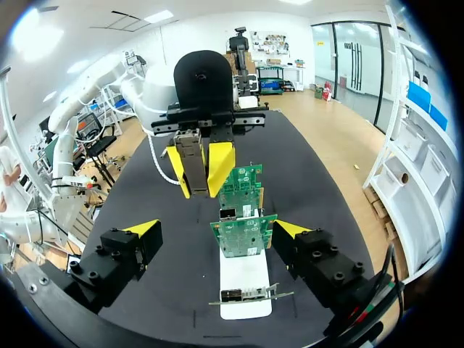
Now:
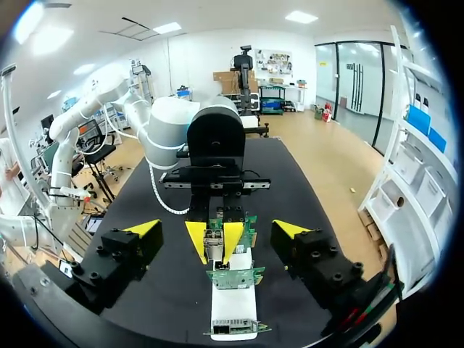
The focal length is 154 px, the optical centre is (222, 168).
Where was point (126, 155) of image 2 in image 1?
[127, 145]
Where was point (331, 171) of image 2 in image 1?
[334, 148]
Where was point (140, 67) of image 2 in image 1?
[134, 57]
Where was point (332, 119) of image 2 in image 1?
[332, 98]
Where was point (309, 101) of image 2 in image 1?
[309, 80]
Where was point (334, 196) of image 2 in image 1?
[338, 173]
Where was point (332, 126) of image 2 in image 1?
[333, 105]
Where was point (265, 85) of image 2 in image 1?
[263, 65]
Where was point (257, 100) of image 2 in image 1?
[256, 81]
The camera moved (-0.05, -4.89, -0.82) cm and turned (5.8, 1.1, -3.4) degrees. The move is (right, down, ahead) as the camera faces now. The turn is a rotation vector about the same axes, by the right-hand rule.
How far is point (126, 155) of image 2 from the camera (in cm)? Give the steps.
Match in image 1: (127, 145)
Lens distortion: too large to triangulate
Estimated depth: about 249.8 cm
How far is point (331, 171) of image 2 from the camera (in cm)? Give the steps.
Match in image 1: (334, 148)
Lens distortion: too large to triangulate
Estimated depth: about 157.0 cm
